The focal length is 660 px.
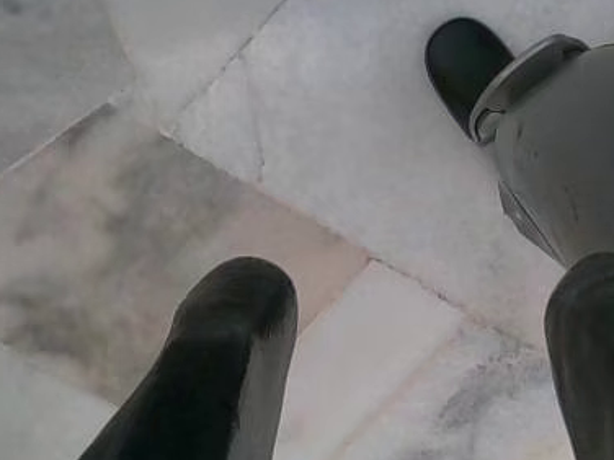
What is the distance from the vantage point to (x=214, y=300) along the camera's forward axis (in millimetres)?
86

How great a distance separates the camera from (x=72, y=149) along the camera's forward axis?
61.4 centimetres

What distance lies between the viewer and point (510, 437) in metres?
0.642

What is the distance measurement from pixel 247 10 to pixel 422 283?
283 millimetres

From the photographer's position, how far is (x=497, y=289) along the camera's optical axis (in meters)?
0.599

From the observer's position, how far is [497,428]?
641mm

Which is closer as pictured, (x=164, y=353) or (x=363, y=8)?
(x=164, y=353)

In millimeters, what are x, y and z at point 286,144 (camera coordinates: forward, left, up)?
(587, 16, 75)

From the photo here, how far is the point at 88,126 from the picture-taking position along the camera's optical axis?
0.606 m

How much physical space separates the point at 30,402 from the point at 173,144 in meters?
0.325

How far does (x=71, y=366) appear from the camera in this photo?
0.679 meters

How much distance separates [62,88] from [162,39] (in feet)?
0.330

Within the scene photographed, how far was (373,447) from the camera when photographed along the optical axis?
0.664 meters

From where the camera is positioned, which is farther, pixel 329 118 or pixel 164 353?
pixel 329 118

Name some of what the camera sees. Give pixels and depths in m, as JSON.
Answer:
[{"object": "marble floor", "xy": [41, 209], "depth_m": 0.634}]

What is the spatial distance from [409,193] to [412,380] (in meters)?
0.190

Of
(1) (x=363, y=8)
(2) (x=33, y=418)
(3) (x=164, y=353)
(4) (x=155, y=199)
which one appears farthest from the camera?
(2) (x=33, y=418)

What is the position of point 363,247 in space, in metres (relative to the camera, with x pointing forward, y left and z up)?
(0.604, -0.054, -0.016)
